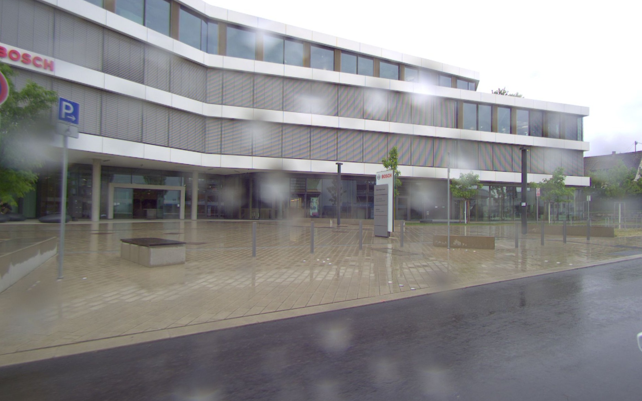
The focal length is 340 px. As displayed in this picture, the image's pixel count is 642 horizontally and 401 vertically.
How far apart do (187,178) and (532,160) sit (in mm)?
39146

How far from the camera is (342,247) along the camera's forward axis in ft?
35.2

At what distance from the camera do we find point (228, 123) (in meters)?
30.2

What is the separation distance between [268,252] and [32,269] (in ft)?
16.9

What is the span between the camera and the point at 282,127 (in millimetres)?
31567

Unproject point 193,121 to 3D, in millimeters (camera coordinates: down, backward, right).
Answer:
(-6397, -28774, -10784)

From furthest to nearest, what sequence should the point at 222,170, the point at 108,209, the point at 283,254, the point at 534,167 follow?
1. the point at 534,167
2. the point at 222,170
3. the point at 108,209
4. the point at 283,254

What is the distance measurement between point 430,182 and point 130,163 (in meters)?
29.7

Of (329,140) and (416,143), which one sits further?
(416,143)

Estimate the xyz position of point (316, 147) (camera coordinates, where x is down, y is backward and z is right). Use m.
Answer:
(-4.86, -32.37, -0.44)

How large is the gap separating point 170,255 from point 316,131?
25.9 m

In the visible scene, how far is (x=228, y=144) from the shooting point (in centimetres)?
3026

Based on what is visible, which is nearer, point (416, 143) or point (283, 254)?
point (283, 254)

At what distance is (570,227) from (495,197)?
108 ft

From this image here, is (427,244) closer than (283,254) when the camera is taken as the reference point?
No

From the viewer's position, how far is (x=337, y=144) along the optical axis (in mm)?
32852

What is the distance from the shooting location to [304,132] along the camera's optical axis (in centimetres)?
3207

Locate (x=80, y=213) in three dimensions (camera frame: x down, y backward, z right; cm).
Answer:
(107, -2870, -2017)

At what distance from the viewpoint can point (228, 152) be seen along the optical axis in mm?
30125

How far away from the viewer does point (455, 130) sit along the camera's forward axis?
36328 mm

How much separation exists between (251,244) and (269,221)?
77.6 ft

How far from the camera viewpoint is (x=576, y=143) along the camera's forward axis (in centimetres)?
4113

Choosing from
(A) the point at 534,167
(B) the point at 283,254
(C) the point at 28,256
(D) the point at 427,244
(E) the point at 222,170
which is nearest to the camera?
(C) the point at 28,256
